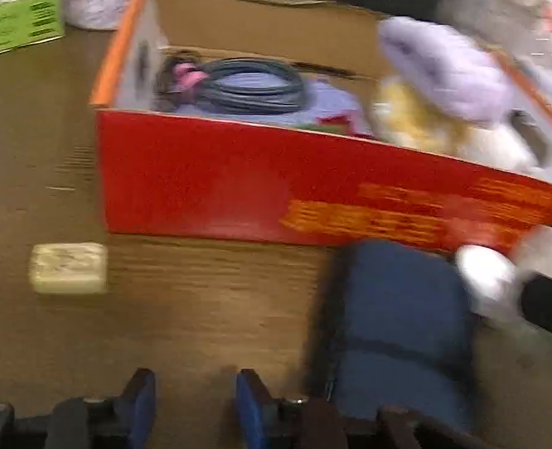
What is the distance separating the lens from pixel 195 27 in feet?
1.169

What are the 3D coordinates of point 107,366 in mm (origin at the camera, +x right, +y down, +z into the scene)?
(-66, 56, 164)

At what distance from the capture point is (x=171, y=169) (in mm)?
186

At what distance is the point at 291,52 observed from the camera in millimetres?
387

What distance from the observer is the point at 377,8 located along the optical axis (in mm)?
398

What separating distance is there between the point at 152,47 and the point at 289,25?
127 mm

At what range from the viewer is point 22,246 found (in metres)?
0.195

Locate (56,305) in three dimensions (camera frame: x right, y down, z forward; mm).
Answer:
(-94, 34, 177)

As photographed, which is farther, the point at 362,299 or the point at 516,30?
the point at 516,30

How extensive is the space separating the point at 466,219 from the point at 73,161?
0.734ft

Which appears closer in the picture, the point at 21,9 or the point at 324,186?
the point at 324,186

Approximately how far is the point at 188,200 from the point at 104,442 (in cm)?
12.7

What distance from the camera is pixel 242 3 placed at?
0.348 meters

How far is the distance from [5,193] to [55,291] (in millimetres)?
81

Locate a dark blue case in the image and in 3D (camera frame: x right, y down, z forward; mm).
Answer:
[395, 325], at (52, 42, 185)

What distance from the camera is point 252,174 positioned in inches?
7.58

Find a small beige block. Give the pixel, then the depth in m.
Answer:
(67, 267), 0.179 m

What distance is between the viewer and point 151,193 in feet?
0.638

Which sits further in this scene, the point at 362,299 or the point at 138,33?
the point at 138,33
